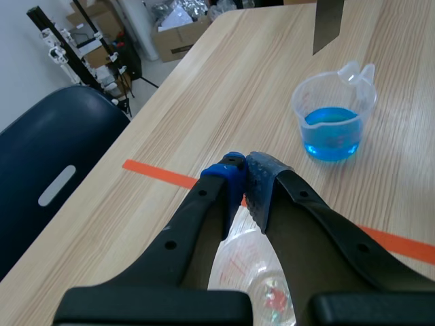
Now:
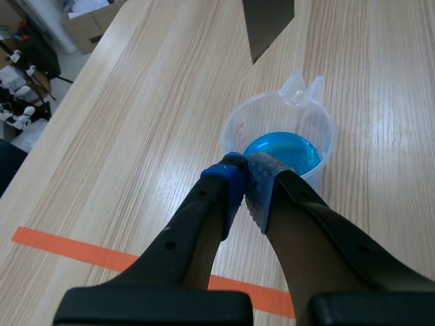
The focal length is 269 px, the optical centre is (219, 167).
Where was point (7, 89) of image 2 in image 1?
[100, 84]
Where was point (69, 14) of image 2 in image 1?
[159, 28]
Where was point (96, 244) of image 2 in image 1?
[183, 174]
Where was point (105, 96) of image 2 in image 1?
[198, 79]
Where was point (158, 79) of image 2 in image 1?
[241, 71]
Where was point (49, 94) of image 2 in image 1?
[130, 92]
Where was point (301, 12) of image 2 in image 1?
[366, 28]
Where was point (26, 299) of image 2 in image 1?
[131, 202]
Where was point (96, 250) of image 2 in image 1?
[183, 178]
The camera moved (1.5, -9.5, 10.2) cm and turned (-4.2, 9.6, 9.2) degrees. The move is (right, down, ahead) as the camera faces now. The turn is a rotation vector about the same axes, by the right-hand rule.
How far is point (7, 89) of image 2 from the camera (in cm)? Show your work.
Same point in image 1: (100, 84)
Lens distortion: small
Without the rotation = (100, 84) rotated by (4.2, -9.6, -9.2) degrees = (22, 79)
Shift in x = 22 − 7 = 15 px
Pixels from centre = 22 − 219 = -197 px
Depth = (focal length × move right − pixels from centre × move ahead) / shift = (269 × 1.5 − (-197) × 10.2) / 15 = (403.5 − (-2009.4)) / 15 = 2412.9 / 15 = 160.9 cm
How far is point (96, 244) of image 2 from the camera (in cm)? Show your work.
Same point in image 1: (183, 174)
Lens distortion: small
Without the rotation = (183, 174) rotated by (4.2, -9.6, -9.2) degrees = (136, 164)
Shift in y = 164 − 244 = -80 px
Pixels from centre = 164 − 167 = -3 px
Depth = (focal length × move down − pixels from centre × move ahead) / shift = (269 × (-9.5) − (-3) × 10.2) / (-80) = (-2555.5 − (-30.6)) / (-80) = -2524.9 / (-80) = 31.6 cm
